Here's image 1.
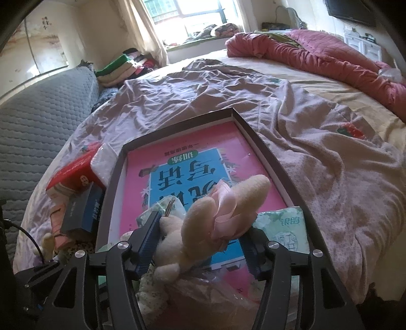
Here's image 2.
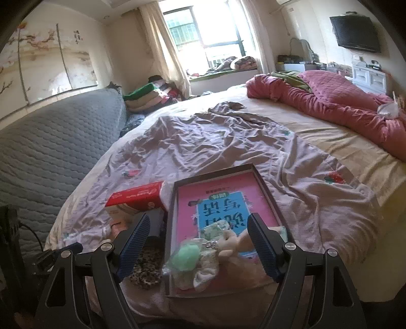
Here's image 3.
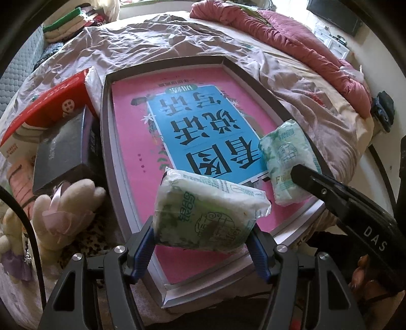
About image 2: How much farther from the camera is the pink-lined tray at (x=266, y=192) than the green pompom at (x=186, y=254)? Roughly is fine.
11cm.
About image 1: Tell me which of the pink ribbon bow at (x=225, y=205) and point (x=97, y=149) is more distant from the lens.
It would be point (x=97, y=149).
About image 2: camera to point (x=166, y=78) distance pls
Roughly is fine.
Around 237cm.
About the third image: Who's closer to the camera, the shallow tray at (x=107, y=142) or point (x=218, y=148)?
The shallow tray at (x=107, y=142) is nearer the lens.
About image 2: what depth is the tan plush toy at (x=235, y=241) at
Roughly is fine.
Approximately 21cm.
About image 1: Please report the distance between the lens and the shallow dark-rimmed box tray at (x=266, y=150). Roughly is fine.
18cm or so.
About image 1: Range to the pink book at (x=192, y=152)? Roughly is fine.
25cm.
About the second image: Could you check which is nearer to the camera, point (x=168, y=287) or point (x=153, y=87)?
Point (x=168, y=287) is nearer the lens.
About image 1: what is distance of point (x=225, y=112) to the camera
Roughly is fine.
Its depth is about 27cm.
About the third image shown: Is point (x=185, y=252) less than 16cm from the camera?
yes
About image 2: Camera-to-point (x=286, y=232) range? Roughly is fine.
The depth is 23cm.
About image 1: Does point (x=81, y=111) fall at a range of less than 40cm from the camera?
no
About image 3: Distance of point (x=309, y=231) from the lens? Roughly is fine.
The camera is 18cm from point (x=309, y=231).
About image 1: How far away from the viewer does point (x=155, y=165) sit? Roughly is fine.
Its depth is about 26cm.
